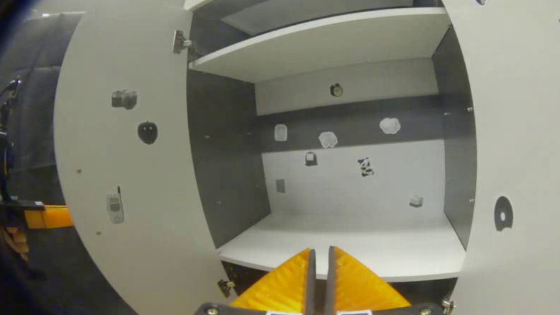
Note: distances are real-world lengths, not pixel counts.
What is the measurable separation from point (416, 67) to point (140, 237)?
681mm

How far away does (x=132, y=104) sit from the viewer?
12.01 inches

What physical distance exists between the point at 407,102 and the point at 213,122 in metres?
0.446

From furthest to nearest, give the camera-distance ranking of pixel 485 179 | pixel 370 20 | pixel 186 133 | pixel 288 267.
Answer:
pixel 186 133, pixel 370 20, pixel 485 179, pixel 288 267

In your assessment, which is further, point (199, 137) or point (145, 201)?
point (199, 137)

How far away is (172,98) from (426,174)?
0.582 meters

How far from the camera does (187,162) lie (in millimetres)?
412

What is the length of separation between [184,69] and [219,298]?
548 millimetres

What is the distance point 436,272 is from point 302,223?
356 millimetres

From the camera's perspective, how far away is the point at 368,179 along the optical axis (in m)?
0.531

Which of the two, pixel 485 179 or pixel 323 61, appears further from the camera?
pixel 323 61

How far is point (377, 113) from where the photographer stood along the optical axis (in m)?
0.494

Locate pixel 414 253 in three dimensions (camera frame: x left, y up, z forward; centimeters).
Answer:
(-23.2, -20.0, 32.1)

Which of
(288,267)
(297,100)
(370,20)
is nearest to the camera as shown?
(288,267)

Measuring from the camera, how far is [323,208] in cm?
59.9

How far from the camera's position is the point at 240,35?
1.795ft

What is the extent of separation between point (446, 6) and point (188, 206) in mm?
564

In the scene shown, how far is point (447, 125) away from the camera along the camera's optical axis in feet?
1.245

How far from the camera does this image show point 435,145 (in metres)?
0.439

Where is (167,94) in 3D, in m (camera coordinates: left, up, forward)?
(0.212, 0.126, 0.368)

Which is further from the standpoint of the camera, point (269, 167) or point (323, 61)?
point (269, 167)

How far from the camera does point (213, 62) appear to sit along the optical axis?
0.410 m

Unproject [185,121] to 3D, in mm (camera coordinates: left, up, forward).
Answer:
(185, 76, 410)
